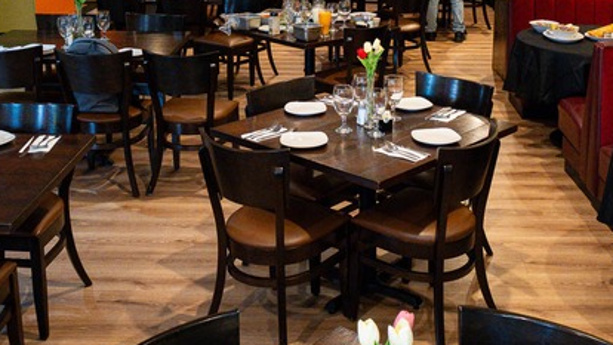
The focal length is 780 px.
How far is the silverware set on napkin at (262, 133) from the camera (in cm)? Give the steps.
Endpoints: (245, 139), (286, 127)
True size ≈ 19.7 cm
Size in pixels = √((286 − 245)² + (139 − 127)²) = 43 px
Depth = focal length × true size ÷ size in pixels = 780 × 19.7 ÷ 43 = 357.3 cm
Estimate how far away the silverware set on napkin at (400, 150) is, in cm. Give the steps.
Endpoints: (372, 149), (428, 155)
True size ≈ 24.0 cm
Size in pixels = √((428 − 372)² + (155 − 149)²) = 56 px
Depth = focal length × true size ÷ size in pixels = 780 × 24.0 ÷ 56 = 334.3 cm
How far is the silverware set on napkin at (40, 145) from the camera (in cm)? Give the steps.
Endpoints: (18, 152), (61, 137)
True size ≈ 19.6 cm
Size in pixels = √((61 − 18)² + (152 − 137)²) = 46 px
Depth = focal length × true size ÷ size in pixels = 780 × 19.6 ÷ 46 = 332.3 cm
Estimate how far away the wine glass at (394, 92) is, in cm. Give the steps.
Endpoints: (394, 74), (394, 115)
True size ≈ 19.1 cm
Size in pixels = 115 − 74 = 41 px
Depth = focal length × true size ÷ size in pixels = 780 × 19.1 ÷ 41 = 363.4 cm
